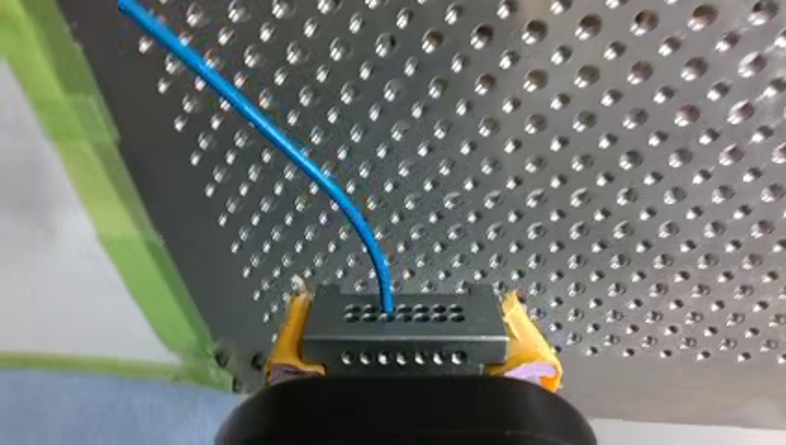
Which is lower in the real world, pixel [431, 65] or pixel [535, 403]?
pixel [431, 65]
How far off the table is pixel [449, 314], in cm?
14.0 centimeters
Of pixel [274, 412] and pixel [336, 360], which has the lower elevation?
pixel [336, 360]
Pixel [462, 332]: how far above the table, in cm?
14.7 centimeters
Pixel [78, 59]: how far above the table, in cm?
0.0 centimeters
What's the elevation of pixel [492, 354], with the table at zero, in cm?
14.9 centimeters
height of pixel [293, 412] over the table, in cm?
18.3 centimeters
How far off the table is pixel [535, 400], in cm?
17.3 centimeters
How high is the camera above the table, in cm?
22.7 centimeters
